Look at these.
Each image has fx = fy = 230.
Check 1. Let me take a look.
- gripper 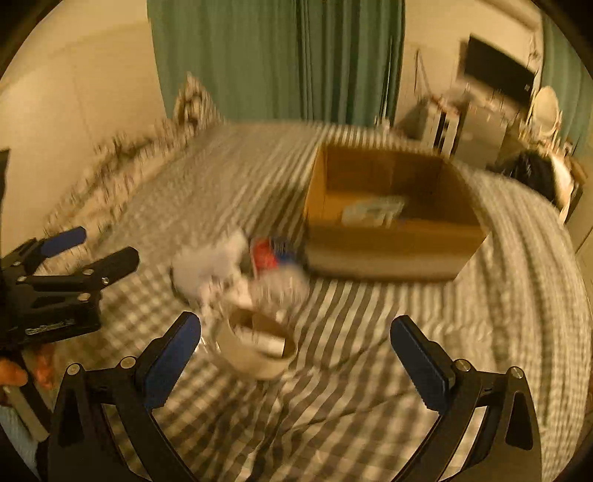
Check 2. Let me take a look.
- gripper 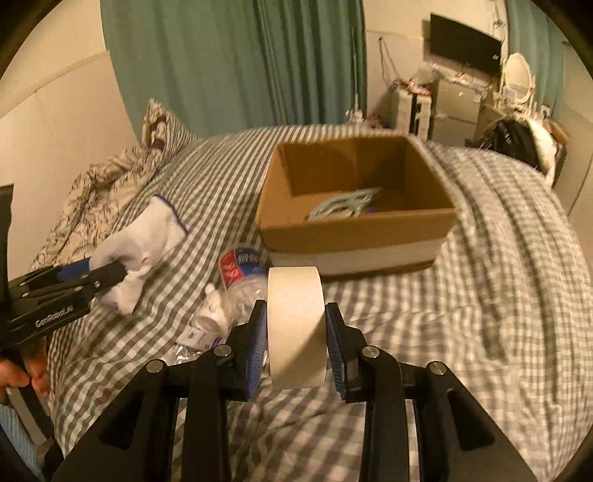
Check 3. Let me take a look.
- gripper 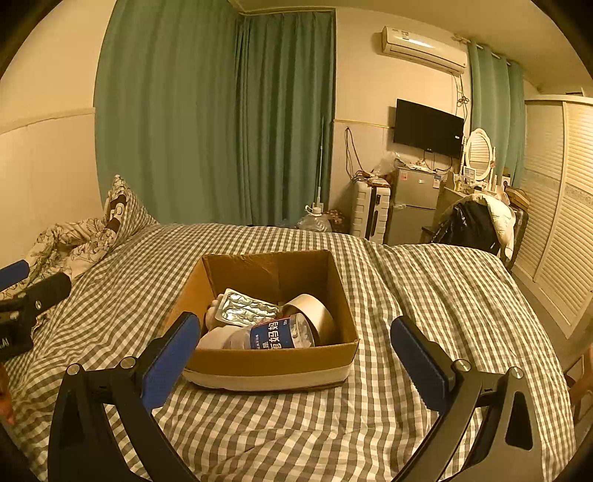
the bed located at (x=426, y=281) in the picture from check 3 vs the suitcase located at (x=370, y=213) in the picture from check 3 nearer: bed
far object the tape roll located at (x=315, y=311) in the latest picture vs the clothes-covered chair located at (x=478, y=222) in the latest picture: clothes-covered chair
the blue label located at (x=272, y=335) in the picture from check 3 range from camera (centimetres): 24.4
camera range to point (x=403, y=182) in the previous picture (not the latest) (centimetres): 35.8
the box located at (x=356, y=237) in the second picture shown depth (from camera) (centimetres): 22.6
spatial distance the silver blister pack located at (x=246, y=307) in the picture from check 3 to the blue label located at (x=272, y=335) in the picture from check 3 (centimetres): 10.1
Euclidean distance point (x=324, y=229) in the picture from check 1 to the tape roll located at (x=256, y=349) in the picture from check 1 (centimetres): 13.7
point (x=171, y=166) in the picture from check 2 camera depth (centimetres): 56.3
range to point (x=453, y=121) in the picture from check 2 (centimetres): 122.5
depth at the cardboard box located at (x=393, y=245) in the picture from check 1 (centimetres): 22.4
